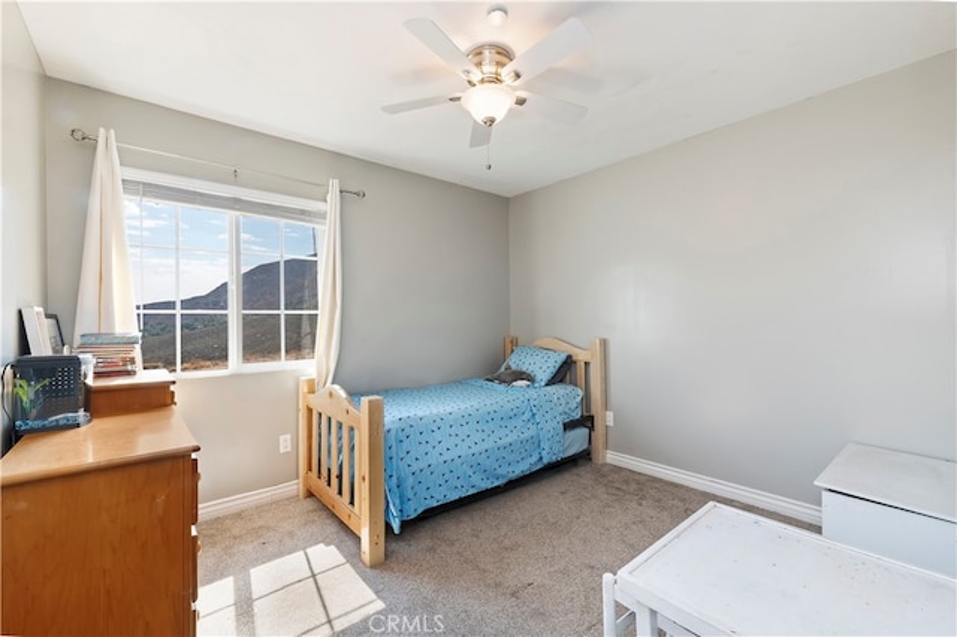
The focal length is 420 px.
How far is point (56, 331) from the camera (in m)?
1.91
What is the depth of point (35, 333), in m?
1.60
